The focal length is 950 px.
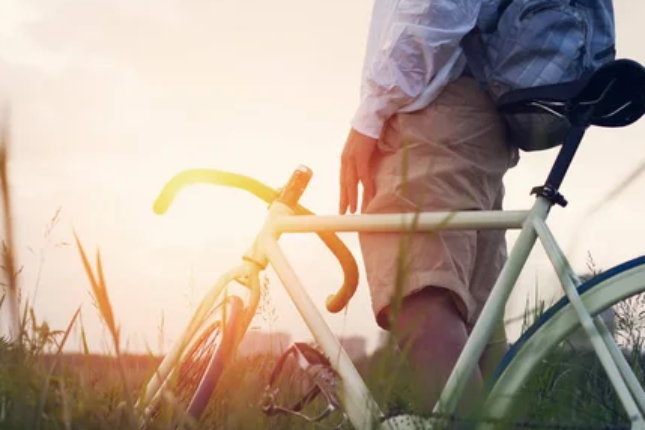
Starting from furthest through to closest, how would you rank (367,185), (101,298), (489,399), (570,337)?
(367,185) > (570,337) > (489,399) > (101,298)

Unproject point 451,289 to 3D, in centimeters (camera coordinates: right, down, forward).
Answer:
(35, 20, 254)

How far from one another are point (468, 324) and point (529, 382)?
55 centimetres

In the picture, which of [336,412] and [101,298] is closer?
[101,298]

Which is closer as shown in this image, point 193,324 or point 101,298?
point 101,298

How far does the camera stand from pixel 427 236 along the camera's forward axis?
254cm

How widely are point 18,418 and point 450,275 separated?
151 cm

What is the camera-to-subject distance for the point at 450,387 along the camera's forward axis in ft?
7.53

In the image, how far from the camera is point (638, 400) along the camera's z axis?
204 cm

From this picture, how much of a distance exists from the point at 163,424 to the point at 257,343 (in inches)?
41.6

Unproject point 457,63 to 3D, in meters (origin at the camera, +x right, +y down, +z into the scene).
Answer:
(0.38, -0.42, 2.64)

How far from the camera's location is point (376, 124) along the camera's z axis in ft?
8.65

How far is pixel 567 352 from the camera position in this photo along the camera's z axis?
3925 mm

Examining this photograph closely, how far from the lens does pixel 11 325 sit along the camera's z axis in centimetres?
118

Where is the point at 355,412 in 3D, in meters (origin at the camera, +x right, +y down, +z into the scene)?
(0.08, 0.49, 2.38)

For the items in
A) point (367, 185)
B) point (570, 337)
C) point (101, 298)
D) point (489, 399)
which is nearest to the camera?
point (101, 298)

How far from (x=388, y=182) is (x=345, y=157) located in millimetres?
168

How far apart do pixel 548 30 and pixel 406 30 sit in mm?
372

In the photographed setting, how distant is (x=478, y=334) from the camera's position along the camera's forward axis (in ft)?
7.71

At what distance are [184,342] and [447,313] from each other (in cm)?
75

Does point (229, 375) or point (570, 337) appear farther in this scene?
point (229, 375)

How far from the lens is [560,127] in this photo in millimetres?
2627

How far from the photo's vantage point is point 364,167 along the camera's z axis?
2.69 m
